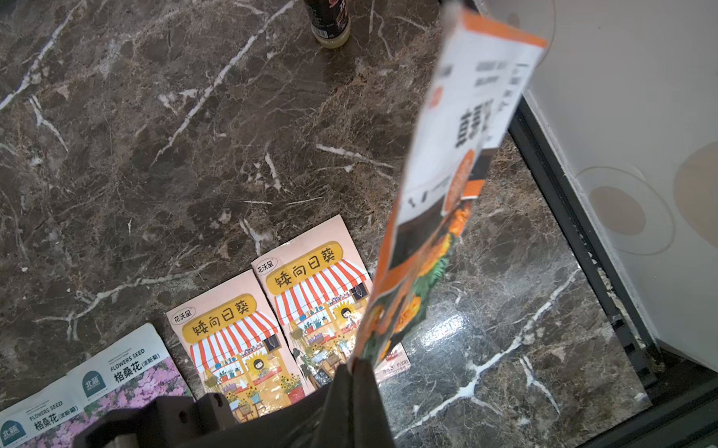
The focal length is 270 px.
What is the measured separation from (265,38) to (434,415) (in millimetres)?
422

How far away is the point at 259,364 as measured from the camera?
0.290 metres

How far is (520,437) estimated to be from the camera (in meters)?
0.290

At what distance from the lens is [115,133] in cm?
28.9

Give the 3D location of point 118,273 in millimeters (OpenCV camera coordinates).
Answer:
(-273, 53, 294)

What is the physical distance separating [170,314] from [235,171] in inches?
6.57

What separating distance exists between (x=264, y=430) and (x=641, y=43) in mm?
338

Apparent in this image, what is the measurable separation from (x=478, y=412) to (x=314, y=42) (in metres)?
0.411

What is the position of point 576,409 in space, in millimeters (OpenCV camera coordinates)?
(232, 185, 288)

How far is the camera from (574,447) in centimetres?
29.0

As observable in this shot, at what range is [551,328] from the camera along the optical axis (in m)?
0.284

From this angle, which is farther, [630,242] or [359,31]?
[630,242]

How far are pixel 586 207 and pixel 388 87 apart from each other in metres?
0.272

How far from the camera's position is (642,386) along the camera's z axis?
28.5 centimetres

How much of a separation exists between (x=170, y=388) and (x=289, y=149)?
0.919ft

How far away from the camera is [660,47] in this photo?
0.196 meters

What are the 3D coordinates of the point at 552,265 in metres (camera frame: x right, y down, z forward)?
(0.201, 0.040, 0.281)

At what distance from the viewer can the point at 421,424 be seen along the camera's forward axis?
292mm

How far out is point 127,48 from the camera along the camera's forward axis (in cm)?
28.5
